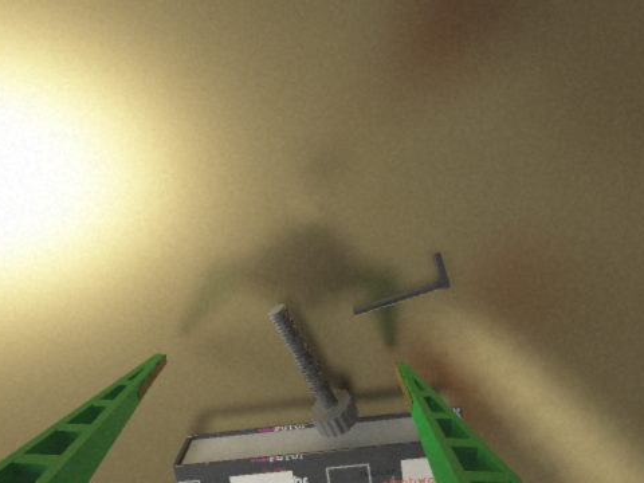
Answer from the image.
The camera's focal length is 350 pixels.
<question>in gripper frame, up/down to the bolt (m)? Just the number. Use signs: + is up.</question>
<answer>-0.018</answer>
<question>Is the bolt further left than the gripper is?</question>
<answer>nope</answer>
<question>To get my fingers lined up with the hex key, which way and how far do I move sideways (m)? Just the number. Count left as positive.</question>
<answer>-0.053</answer>
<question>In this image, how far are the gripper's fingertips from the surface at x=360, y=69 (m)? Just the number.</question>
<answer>0.119</answer>
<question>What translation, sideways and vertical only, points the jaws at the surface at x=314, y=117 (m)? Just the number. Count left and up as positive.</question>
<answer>(-0.014, 0.098)</answer>
